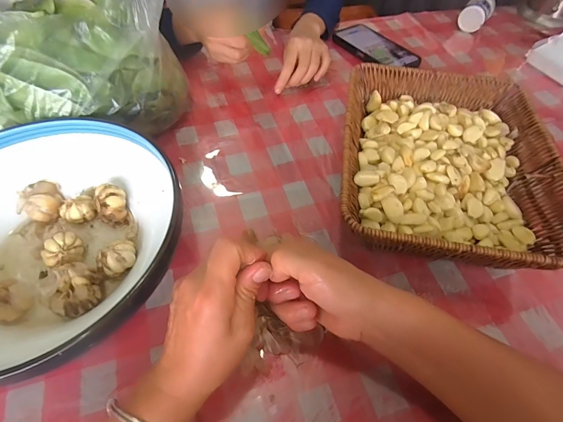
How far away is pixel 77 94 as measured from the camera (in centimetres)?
36.7

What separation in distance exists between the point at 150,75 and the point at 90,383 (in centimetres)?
34.2

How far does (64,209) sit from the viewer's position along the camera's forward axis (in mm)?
354

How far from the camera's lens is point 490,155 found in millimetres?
398

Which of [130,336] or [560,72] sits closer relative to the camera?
[130,336]

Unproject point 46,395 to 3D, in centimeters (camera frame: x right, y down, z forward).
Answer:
(-20.2, 15.8, 28.1)

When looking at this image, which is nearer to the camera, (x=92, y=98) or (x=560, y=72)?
(x=92, y=98)

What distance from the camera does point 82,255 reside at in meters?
0.339

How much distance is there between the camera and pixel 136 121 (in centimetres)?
41.4

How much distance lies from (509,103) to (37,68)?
57.4 centimetres

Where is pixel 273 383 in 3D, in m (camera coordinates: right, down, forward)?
(-0.007, 0.153, 0.290)

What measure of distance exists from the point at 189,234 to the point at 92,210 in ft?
0.348

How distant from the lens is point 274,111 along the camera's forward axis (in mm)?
512

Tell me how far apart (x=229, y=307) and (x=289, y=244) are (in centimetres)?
6.6

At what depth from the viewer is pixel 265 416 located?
0.275 meters

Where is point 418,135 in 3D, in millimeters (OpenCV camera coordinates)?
(179, -99, 429)

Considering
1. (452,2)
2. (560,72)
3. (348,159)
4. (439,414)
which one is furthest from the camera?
(452,2)

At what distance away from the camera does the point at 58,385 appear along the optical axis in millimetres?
286

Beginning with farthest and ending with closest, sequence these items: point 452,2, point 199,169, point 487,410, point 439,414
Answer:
1. point 452,2
2. point 199,169
3. point 439,414
4. point 487,410

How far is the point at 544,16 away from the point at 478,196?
60.3 cm

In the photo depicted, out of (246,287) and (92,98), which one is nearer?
(246,287)

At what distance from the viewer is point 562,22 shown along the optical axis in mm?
675

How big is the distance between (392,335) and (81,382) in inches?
10.59
